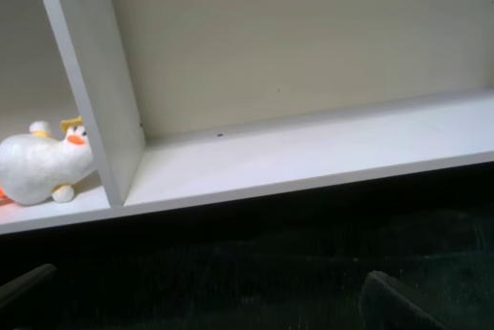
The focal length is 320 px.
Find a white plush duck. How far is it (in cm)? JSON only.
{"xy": [41, 164], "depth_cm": 33.5}
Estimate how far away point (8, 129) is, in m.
0.45
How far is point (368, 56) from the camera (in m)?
0.46
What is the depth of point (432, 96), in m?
0.48
